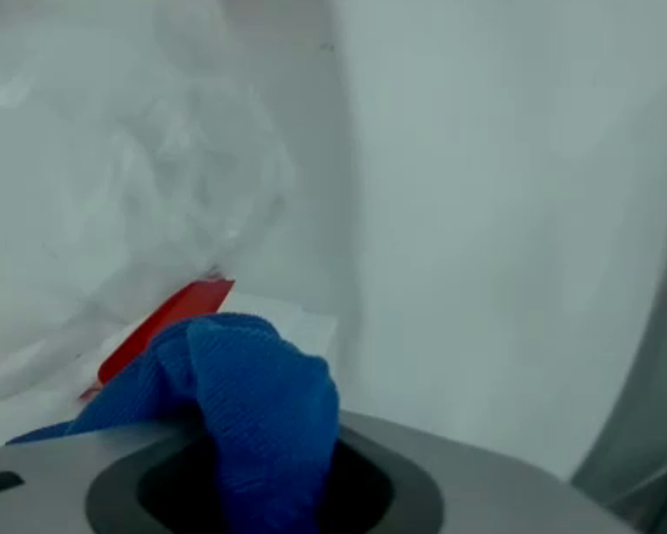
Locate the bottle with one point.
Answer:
(2,131)

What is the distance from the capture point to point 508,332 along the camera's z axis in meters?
0.183

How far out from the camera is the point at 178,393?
0.236 ft

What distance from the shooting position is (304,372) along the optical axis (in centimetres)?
7.6

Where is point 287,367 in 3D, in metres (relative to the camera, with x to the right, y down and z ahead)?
(-0.013, 0.029, 0.074)

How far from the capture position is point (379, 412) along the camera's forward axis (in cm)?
24.1

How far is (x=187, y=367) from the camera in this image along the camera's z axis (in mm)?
71

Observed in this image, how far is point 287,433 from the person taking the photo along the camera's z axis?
6.4 cm

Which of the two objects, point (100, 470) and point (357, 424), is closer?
point (100, 470)

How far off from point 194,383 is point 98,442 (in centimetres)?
3.5

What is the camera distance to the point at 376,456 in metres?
0.065

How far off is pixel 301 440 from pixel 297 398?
0.012 metres

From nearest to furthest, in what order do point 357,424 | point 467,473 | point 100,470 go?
point 100,470 → point 467,473 → point 357,424

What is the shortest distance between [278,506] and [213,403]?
3.6 cm

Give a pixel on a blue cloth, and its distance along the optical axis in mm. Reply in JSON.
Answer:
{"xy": [248, 421], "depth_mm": 62}

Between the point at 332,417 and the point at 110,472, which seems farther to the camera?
the point at 332,417

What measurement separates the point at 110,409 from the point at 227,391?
4.9cm

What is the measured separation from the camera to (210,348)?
0.069m

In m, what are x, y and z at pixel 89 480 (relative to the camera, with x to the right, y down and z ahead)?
(-0.053, 0.051, 0.033)
